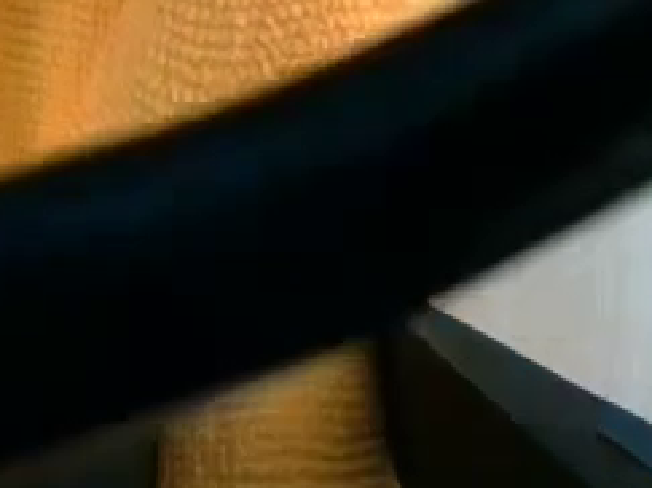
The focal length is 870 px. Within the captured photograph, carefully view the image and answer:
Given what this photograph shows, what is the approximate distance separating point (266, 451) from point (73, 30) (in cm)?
5.5

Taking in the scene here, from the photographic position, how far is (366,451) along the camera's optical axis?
0.101 metres

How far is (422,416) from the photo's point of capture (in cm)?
9.2

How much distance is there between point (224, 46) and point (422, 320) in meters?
0.038

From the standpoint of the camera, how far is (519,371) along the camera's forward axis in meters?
0.087

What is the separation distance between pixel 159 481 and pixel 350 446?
21 millimetres

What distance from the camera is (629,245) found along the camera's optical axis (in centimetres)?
11.9

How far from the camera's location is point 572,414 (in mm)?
78

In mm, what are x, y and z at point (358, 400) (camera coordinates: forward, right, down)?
(101, 3, 18)

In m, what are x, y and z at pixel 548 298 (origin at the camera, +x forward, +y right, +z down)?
(0.117, 0.027, 0.007)

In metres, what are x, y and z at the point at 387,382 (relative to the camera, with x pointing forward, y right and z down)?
(0.101, 0.006, 0.015)

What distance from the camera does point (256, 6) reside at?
0.099m

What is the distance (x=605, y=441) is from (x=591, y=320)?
4.7 cm

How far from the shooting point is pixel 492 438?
7.8 centimetres

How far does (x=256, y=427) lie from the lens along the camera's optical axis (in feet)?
0.317

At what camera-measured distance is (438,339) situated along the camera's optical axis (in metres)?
0.094
